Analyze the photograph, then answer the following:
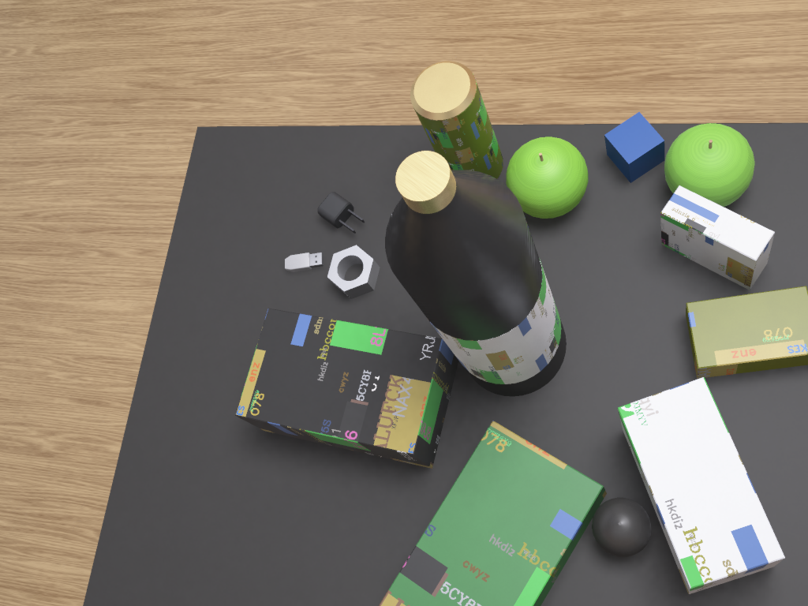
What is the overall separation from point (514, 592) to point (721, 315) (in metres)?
0.26

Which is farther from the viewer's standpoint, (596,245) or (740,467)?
(596,245)

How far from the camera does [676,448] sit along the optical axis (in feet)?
2.10

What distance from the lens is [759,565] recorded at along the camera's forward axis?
0.60 m

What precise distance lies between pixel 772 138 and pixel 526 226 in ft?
1.09

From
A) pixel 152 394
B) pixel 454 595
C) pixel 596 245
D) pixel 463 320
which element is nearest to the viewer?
pixel 463 320

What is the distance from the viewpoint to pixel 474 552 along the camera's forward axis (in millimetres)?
691

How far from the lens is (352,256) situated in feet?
2.71

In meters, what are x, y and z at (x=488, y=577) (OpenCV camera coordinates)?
(0.062, 0.202, 0.683)

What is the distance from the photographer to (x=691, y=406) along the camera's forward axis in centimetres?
64.6

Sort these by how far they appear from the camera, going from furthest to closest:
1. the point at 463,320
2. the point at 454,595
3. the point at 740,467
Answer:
the point at 454,595 > the point at 740,467 > the point at 463,320

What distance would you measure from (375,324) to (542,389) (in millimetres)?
158

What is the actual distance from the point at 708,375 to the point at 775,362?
1.98 inches

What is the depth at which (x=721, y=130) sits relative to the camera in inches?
28.68

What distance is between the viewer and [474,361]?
678mm

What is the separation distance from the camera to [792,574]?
0.67 metres

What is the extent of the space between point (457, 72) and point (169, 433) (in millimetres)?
406

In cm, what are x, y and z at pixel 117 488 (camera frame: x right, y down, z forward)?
(-25.7, 16.6, 83.1)

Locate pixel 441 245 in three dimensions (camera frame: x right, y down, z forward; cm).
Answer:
(2.1, -3.2, 52.4)

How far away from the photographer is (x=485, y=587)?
2.234 ft

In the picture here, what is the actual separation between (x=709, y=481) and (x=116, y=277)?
1.35 metres

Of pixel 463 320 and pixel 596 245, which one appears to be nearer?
pixel 463 320
